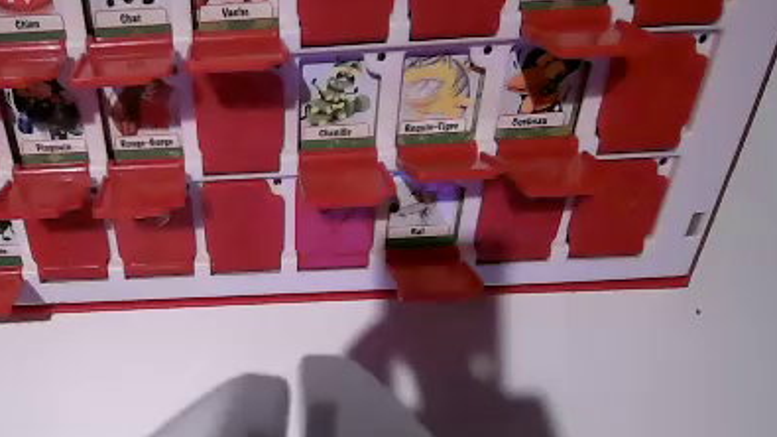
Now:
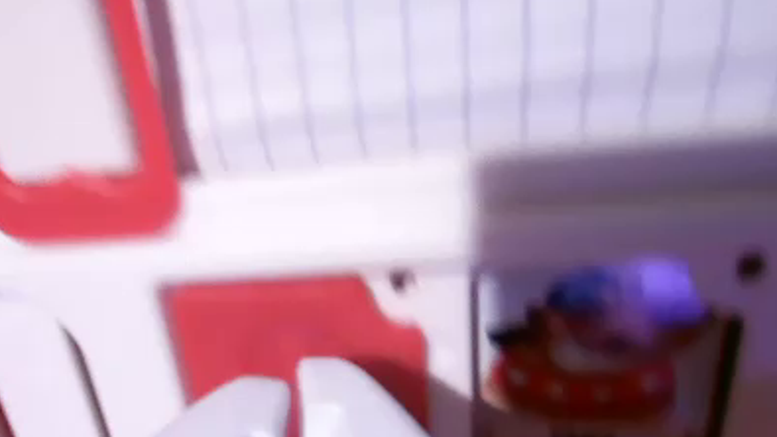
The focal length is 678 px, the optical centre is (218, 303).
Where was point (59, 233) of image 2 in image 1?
out of view
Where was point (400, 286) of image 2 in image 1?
out of view
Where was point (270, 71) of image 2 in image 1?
out of view
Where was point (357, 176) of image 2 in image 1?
out of view
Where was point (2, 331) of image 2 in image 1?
out of view
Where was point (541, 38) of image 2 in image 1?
out of view
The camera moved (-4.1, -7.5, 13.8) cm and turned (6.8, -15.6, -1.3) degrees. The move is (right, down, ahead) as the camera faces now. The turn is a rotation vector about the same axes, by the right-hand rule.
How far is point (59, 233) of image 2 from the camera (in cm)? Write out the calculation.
Same point in image 1: out of view, so can't triangulate
Depth by eye ≈ 7.7 cm
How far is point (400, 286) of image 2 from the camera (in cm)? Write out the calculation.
Same point in image 1: out of view, so can't triangulate
Depth by eye ≈ 7.3 cm
